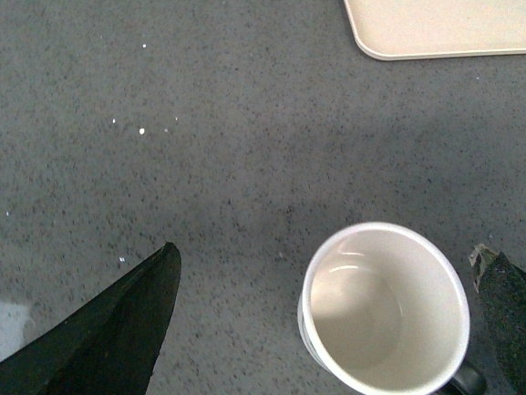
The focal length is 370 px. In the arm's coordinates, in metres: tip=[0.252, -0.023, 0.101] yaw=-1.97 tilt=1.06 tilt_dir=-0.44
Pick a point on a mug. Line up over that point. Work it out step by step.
Mug: pixel (384, 315)
Going straight down, the gripper lands at: (278, 342)
Offset right in the picture ≈ 0.076 m
Offset up in the picture ≈ 0.019 m
Picture right, in the arm's axes = (cos(yaw), sin(yaw)) = (cos(-1.97), sin(-1.97)) = (-0.389, -0.921)
Picture up, in the arm's axes = (-sin(yaw), cos(yaw)) = (0.921, -0.389)
Move = offset right × picture right + offset up × picture up = 0.076 × (-0.389, -0.921) + 0.019 × (0.921, -0.389) = (-0.012, -0.077) m
Target = tip + move = (0.252, -0.023) + (-0.012, -0.077) = (0.240, -0.100) m
Length of the move = √((-0.012)² + (-0.077)²) = 0.078 m
Lined up before moving (within 0.02 m)? 0.078 ≥ 0.02, so no
